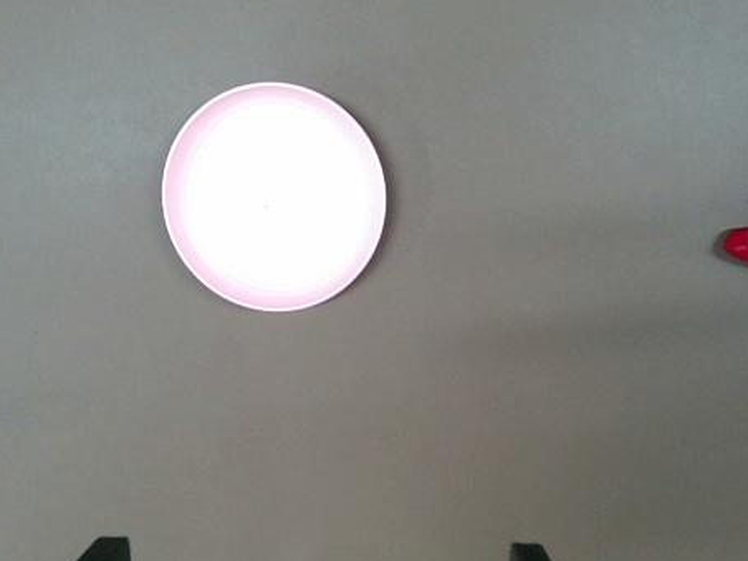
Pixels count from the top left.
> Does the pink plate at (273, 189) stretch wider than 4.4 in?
Yes.
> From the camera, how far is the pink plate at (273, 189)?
Approximately 22.8 in.
